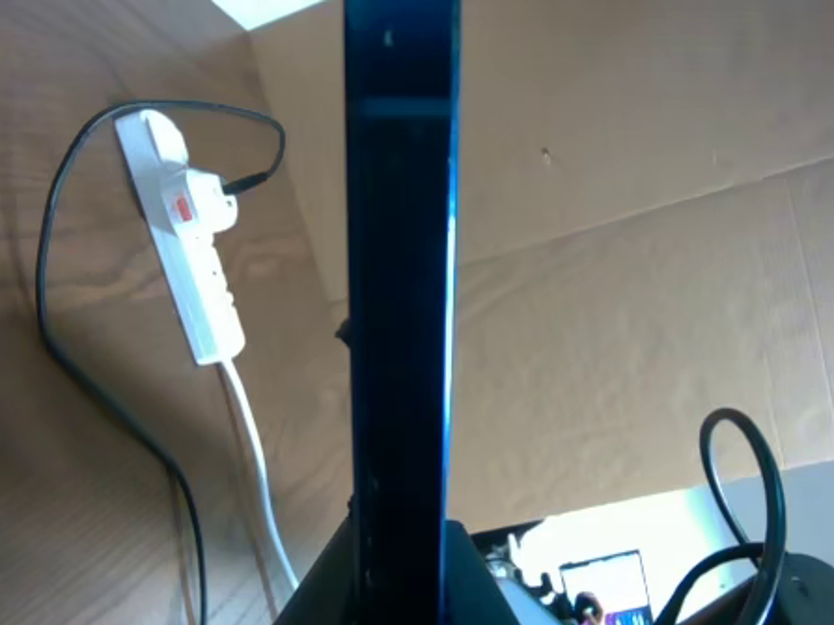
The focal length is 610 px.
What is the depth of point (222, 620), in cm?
45.0
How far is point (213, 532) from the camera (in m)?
0.468
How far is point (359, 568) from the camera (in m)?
0.064
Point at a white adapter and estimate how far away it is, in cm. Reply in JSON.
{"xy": [191, 211], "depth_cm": 46.1}
